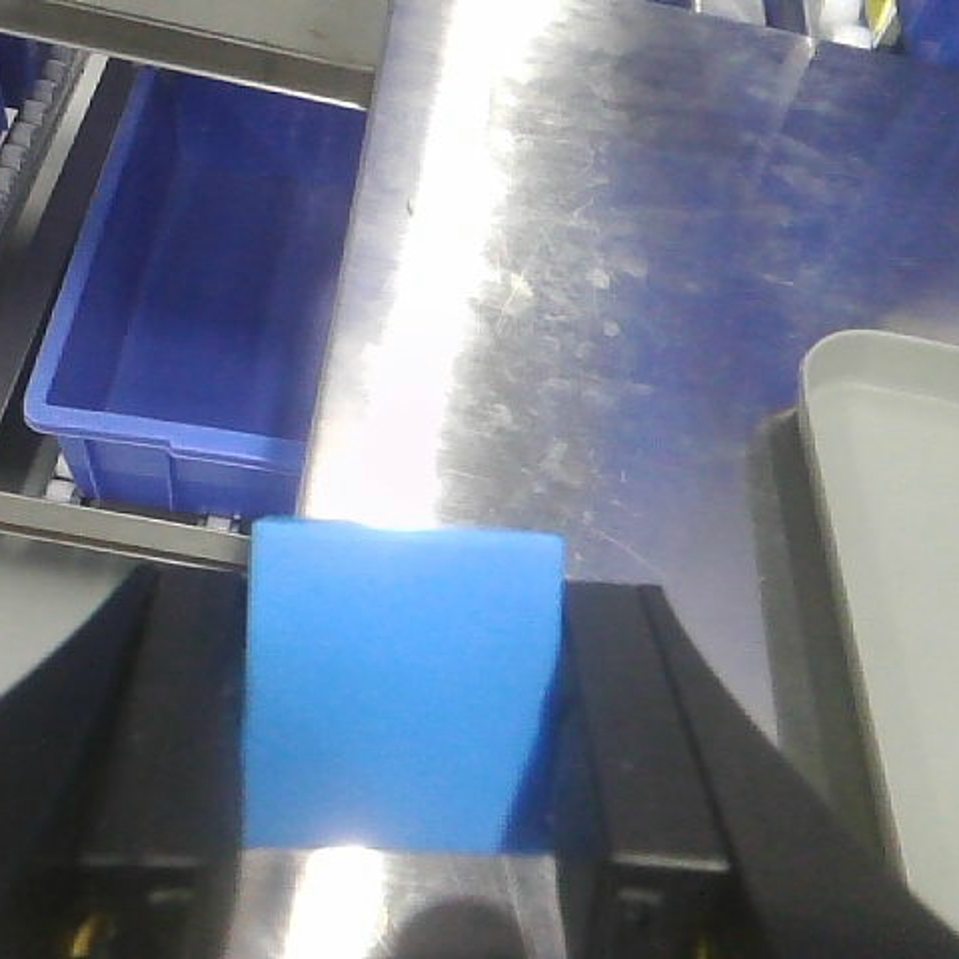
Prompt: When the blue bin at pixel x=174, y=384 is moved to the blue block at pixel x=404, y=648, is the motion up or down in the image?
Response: Down.

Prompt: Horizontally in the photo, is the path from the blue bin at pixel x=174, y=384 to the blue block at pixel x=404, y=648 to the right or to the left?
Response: Right.

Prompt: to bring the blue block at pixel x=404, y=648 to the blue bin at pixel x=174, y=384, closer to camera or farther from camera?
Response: Farther.

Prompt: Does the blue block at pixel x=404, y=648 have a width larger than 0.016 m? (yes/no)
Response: Yes.

